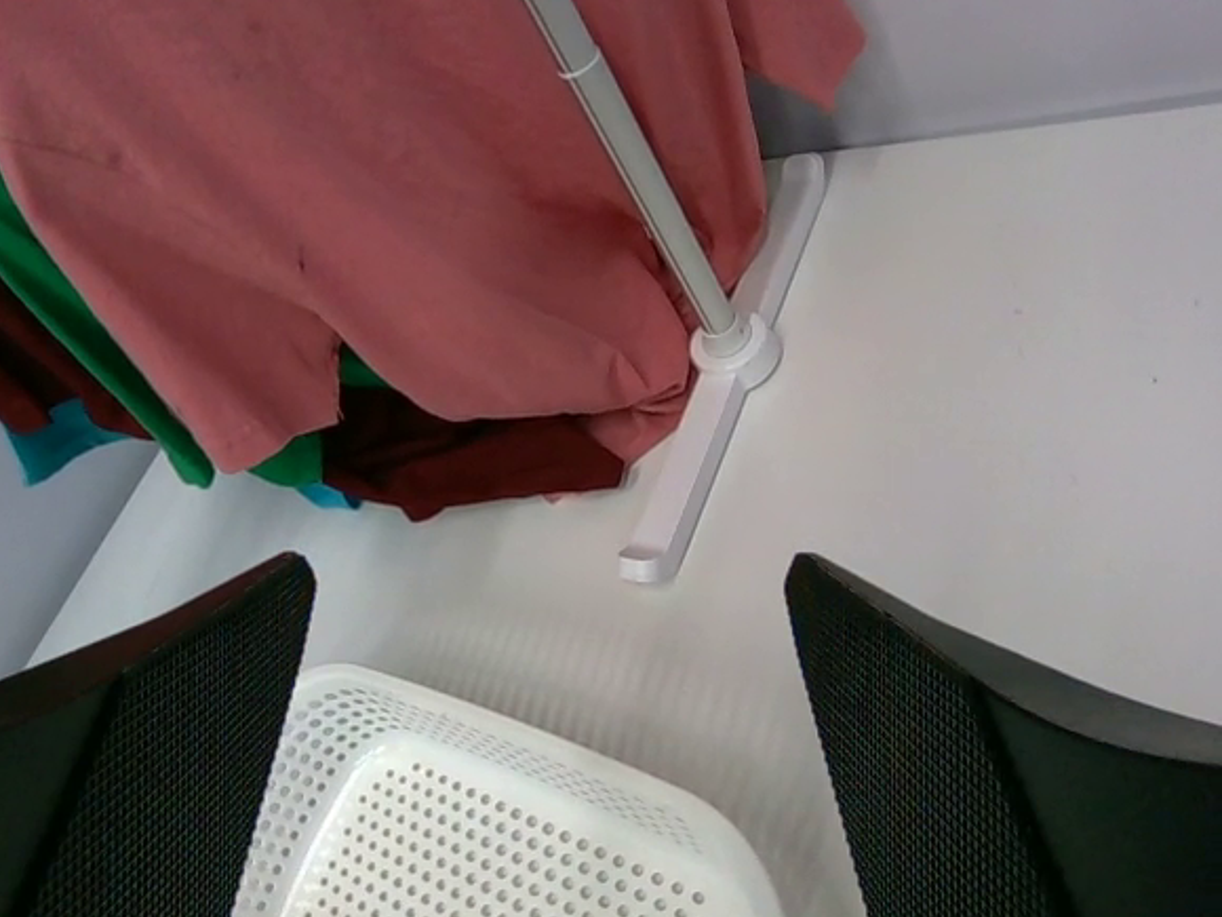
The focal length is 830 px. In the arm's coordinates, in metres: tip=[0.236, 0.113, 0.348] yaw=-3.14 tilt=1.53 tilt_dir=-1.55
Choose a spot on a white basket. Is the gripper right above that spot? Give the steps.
White basket: at (437, 831)
Spot straight below the gripper: (874, 869)
Gap right in the picture: about -0.250 m
Gap up in the picture: about 0.040 m
Picture right, in the arm's axes = (cos(yaw), sin(yaw)) = (cos(-3.14), sin(-3.14)) = (-1.000, -0.002)
Picture up, in the arm's axes = (-sin(yaw), cos(yaw)) = (0.002, -1.000)
Move = gap right * picture right + gap up * picture up = -0.250 * (-1.000, -0.002) + 0.040 * (0.002, -1.000) = (0.250, -0.040) m
Target = tip + move = (0.236, 0.113) + (0.250, -0.040) = (0.486, 0.073) m
Distance to move = sqrt(0.250^2 + (-0.040)^2) = 0.253 m
Lined up (within 0.02 m)? 0.253 >= 0.02, so no
